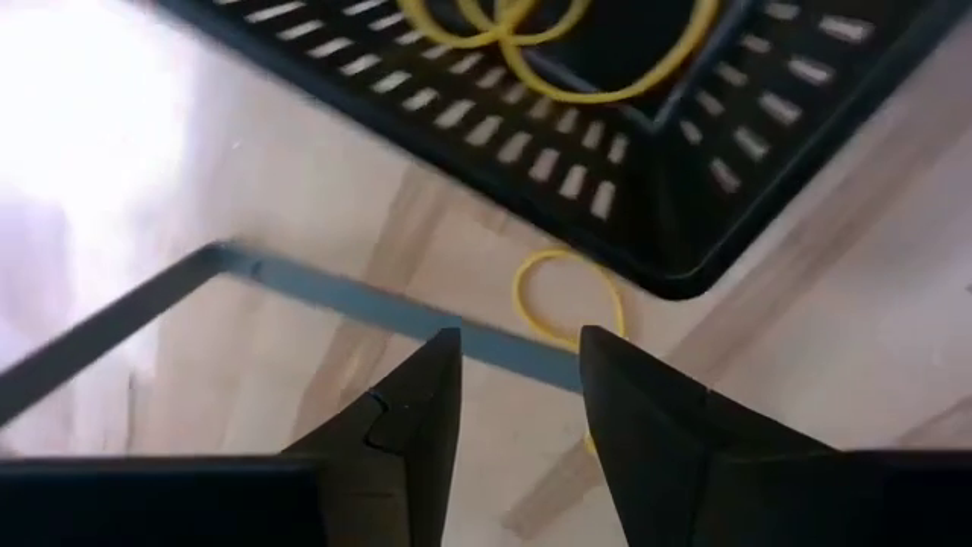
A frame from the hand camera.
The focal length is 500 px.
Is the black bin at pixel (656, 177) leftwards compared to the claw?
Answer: nope
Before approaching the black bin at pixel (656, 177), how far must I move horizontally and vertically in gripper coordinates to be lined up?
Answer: right by 2.8 cm, up by 3.6 cm
